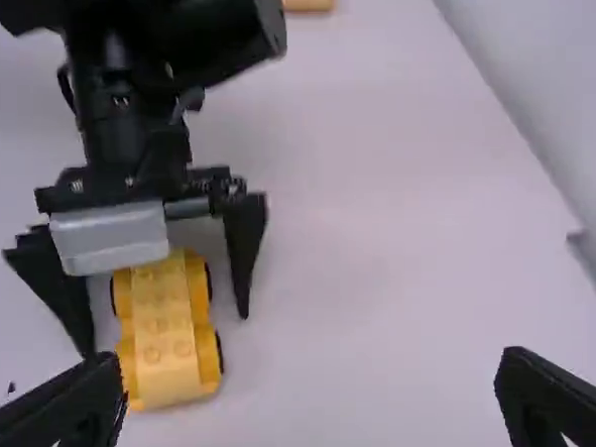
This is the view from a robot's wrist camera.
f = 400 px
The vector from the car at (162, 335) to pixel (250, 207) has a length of 89 mm.
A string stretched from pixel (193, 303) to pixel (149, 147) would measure 103 mm.
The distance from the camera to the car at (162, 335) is 227 mm.
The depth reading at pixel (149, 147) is 196 mm.
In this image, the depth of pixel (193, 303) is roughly 250 mm.
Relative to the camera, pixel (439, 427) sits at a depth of 264 mm.
